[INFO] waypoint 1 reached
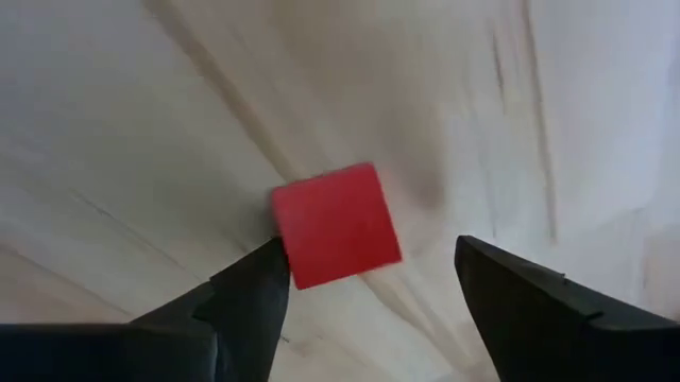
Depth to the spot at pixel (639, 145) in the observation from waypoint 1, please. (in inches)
From the lens, the spot at pixel (639, 145) in the observation from waypoint 1 is about 4.4 inches away.
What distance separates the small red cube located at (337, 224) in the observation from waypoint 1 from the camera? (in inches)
The depth of the small red cube located at (337, 224) in the observation from waypoint 1 is 3.9 inches.
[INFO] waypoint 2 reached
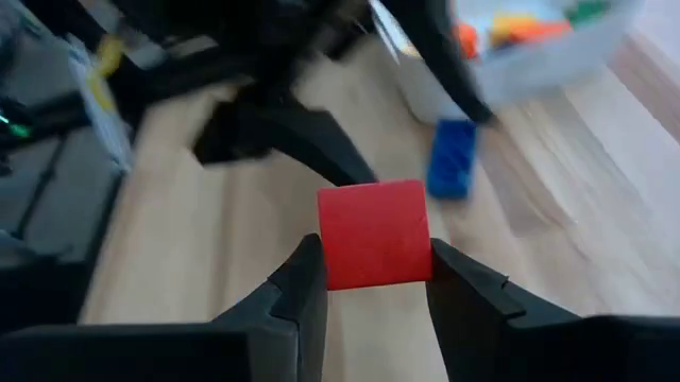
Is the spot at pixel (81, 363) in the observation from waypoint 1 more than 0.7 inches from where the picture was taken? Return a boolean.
true
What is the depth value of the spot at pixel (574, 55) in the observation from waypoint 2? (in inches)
By my estimate, the spot at pixel (574, 55) in the observation from waypoint 2 is 10.9 inches from the camera.
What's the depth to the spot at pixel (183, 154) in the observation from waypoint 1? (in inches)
The depth of the spot at pixel (183, 154) in the observation from waypoint 1 is 3.5 inches.
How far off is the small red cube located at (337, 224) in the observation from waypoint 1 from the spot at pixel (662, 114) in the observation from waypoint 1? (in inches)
The Euclidean distance from the spot at pixel (662, 114) in the observation from waypoint 1 to the small red cube located at (337, 224) in the observation from waypoint 1 measures 4.2 inches.
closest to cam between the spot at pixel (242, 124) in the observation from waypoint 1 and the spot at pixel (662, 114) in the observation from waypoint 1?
Weighing the spot at pixel (242, 124) in the observation from waypoint 1 against the spot at pixel (662, 114) in the observation from waypoint 1 for camera distance, the nearer is the spot at pixel (242, 124) in the observation from waypoint 1.
